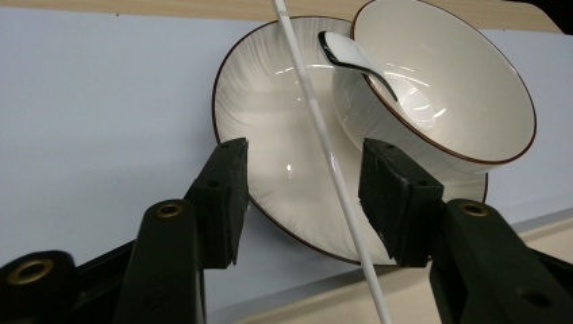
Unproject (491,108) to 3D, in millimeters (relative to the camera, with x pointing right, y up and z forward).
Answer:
(126, 33, 180)

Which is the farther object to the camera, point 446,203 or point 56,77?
point 56,77

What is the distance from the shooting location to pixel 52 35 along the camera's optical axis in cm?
19.1

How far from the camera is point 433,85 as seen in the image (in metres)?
0.205

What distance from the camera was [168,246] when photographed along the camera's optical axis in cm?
6.0

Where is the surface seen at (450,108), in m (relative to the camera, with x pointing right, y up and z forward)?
(0.112, 0.037, 0.199)

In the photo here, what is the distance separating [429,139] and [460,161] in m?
0.020

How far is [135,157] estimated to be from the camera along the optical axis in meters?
0.168

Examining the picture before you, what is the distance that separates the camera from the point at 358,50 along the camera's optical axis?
0.125 meters

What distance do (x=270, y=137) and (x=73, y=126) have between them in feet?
0.375

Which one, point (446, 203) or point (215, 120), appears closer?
point (446, 203)

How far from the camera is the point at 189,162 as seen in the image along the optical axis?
0.175 meters

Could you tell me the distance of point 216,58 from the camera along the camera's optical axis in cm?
21.9

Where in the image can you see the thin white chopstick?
(325,139)

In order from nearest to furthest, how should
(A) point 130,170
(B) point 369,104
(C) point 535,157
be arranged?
(B) point 369,104 < (A) point 130,170 < (C) point 535,157

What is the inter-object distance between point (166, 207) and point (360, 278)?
0.436 feet

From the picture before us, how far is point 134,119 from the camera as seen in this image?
179mm

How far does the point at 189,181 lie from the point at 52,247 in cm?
7.0
